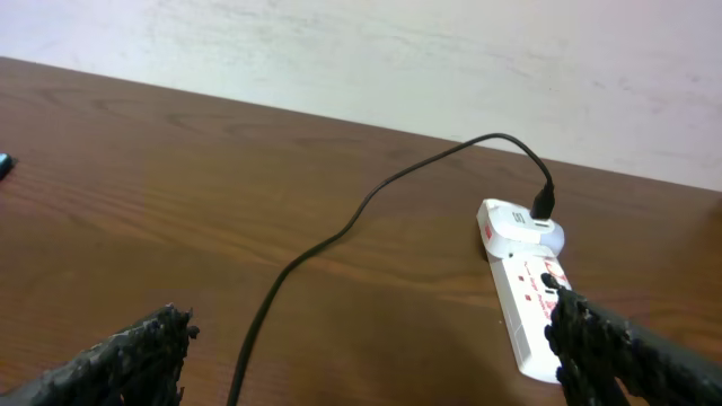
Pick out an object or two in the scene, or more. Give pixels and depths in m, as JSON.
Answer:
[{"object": "charger", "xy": [520, 230], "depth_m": 0.326}]

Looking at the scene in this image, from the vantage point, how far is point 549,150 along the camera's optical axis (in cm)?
60.5

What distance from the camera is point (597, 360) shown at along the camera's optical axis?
7.3 cm

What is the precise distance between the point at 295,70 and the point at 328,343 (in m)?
0.446

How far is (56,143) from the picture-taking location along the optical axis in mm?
440

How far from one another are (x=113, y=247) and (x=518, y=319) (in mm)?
346

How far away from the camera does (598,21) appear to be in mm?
498

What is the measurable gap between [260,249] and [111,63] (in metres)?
0.504

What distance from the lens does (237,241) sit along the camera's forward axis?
344 millimetres

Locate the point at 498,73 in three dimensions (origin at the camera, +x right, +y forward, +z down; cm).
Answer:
(21.2, 55.0, -19.2)

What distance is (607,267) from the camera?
389 mm

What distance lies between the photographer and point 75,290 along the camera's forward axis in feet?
0.912

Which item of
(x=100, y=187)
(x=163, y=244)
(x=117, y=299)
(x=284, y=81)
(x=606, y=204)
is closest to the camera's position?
(x=117, y=299)

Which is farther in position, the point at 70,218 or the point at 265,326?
the point at 70,218

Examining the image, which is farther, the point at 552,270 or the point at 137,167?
the point at 137,167

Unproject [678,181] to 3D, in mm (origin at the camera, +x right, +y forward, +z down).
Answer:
(535, 605, -34)

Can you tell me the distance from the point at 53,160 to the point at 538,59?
2.108 ft

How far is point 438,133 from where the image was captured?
61.1 centimetres
